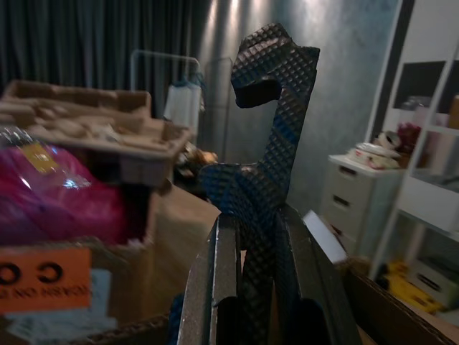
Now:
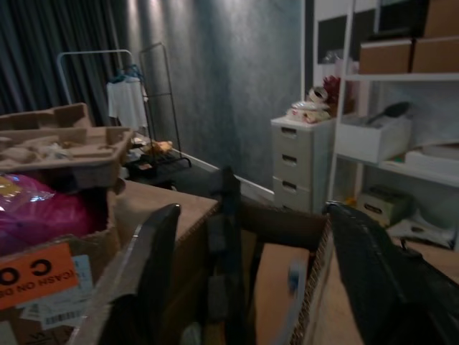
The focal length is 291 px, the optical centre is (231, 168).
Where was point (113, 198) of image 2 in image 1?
[157, 202]
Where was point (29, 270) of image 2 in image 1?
[34, 272]
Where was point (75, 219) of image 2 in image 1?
[108, 217]
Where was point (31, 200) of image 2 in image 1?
[65, 182]
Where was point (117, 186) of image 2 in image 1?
[162, 188]
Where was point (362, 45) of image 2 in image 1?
[457, 96]
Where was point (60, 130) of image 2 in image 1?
[118, 114]
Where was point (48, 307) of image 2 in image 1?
[44, 326]
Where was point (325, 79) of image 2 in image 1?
[401, 125]
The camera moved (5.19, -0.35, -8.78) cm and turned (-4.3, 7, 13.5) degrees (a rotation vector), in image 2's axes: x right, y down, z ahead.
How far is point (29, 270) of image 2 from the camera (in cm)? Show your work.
Same point in image 1: (34, 272)
Lens distortion: small
Corrected for the turn = (34, 272) rotated by (4.3, -7, -13.5) degrees = (15, 306)
Parallax in y = 306 - 270 = 36 px
Pixels from centre = 306 - 168 = 138 px
Depth = (focal length * move down - pixels from centre * move ahead) / parallax = (291 * (-0.35) - 138 * (-8.78)) / 36 = (-101.85 - (-1211.64)) / 36 = 1109.79 / 36 = 30.8 cm
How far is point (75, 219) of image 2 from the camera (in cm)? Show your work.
Same point in image 1: (108, 217)
Lens distortion: small
Corrected for the turn = (108, 217) rotated by (4.3, -7, -13.5) degrees = (79, 230)
Parallax in y = 230 - 219 = 11 px
Pixels from centre = 230 - 168 = 62 px
Depth = (focal length * move down - pixels from centre * move ahead) / parallax = (291 * (-0.35) - 62 * (-8.78)) / 11 = (-101.85 - (-544.36)) / 11 = 442.51 / 11 = 40.2 cm
